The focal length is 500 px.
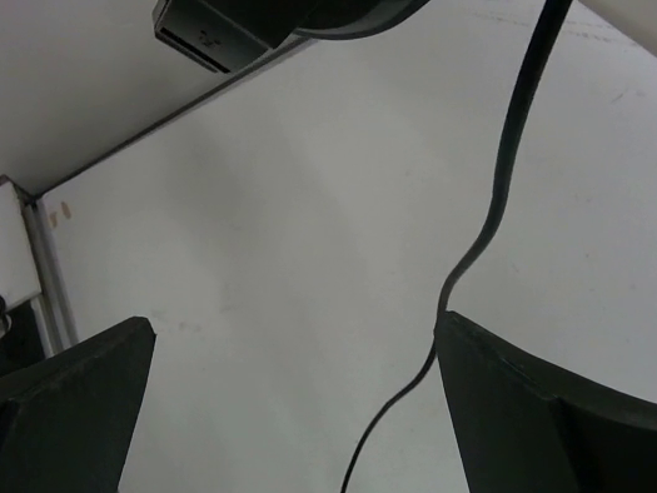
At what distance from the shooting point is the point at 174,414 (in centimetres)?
46.5

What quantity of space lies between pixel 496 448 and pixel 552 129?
0.500m

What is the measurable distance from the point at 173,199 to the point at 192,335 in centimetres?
17.8

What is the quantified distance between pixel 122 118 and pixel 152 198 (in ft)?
0.577

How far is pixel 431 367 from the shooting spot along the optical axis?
441 millimetres

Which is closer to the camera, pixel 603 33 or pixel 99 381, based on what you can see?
pixel 99 381

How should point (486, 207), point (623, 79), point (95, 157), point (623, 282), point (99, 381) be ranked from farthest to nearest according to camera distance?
point (95, 157)
point (623, 79)
point (486, 207)
point (623, 282)
point (99, 381)

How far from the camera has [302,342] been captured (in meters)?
0.474

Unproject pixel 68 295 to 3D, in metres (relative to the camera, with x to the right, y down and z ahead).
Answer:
(-0.299, 0.057, 0.553)

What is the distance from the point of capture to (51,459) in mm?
89

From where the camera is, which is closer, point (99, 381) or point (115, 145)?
point (99, 381)

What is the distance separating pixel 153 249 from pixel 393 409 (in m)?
0.320

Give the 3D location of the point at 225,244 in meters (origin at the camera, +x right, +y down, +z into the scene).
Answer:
(-0.113, -0.002, 0.542)

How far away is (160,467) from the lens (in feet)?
1.457

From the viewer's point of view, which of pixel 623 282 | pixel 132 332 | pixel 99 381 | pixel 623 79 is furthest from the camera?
pixel 623 79

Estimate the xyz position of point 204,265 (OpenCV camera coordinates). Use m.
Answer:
(-0.135, 0.021, 0.535)

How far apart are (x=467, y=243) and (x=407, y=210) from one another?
7.0 cm

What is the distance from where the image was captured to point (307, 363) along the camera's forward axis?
0.463m

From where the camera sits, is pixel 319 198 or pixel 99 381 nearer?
pixel 99 381

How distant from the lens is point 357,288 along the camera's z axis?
0.489 m

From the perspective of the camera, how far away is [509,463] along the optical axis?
0.096m

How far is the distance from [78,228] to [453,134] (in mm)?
458

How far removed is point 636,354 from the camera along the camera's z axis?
1.361 feet
